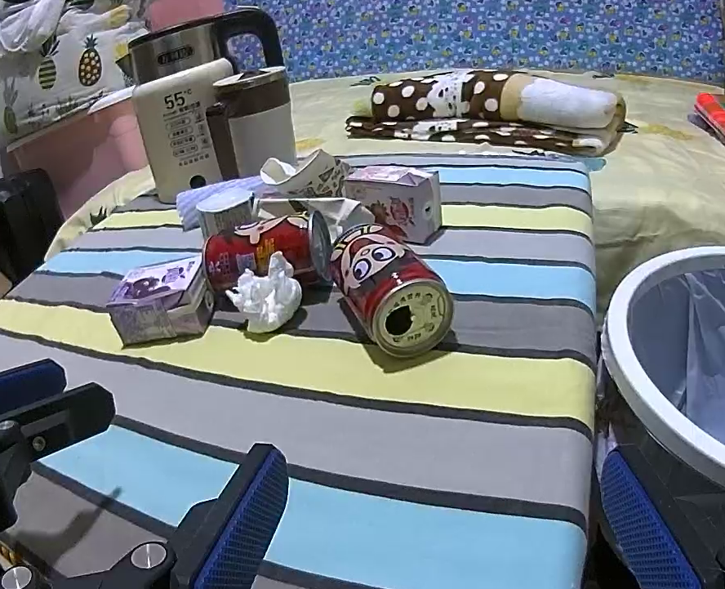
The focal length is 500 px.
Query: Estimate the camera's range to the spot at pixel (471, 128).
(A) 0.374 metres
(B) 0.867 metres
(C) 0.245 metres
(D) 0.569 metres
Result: B
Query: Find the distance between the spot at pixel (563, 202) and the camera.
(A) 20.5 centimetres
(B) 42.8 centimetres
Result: B
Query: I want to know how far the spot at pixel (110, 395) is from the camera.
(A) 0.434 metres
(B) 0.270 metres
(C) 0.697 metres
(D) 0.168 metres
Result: D
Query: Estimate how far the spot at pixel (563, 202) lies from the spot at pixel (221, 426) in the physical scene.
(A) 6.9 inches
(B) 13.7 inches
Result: B
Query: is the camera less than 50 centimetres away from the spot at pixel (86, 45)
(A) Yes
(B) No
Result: B
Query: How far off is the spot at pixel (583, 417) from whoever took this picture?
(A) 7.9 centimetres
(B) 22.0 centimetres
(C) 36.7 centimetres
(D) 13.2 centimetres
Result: B
